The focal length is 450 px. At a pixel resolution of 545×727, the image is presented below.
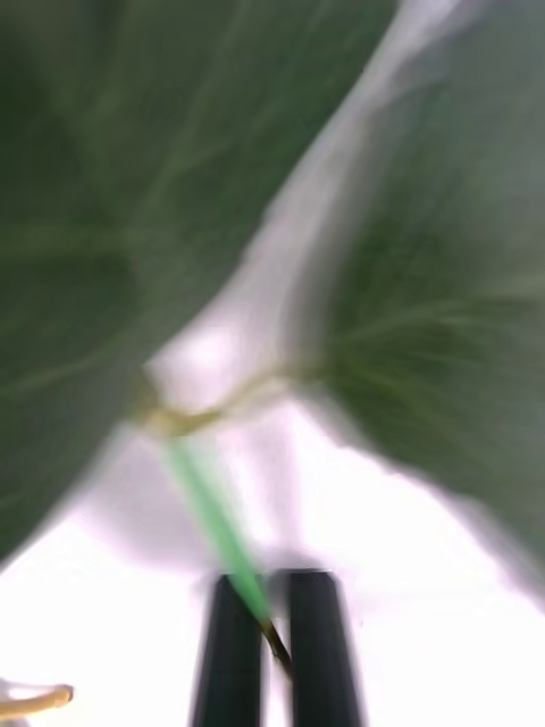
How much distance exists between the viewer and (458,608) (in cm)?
10.0

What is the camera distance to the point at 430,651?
106mm

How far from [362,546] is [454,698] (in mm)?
55

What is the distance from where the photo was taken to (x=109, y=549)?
10.1 centimetres

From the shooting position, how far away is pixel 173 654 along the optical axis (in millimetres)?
113

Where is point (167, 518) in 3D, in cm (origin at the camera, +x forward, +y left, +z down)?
(9.6, 2.1, 3.3)

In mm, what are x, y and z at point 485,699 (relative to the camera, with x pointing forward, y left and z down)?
(111, -55, 84)

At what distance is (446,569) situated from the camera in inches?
3.79

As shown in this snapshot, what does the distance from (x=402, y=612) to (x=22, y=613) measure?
3.68 inches

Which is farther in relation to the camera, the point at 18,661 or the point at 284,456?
the point at 18,661

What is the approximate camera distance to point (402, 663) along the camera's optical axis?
0.108m

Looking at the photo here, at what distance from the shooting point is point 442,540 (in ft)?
0.307

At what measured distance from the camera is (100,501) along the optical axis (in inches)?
3.78

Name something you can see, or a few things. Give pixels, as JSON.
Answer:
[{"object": "thin green stem", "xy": [210, 499]}]

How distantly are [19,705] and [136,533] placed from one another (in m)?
0.069

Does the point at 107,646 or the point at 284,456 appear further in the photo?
the point at 107,646

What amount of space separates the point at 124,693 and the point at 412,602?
0.272 ft
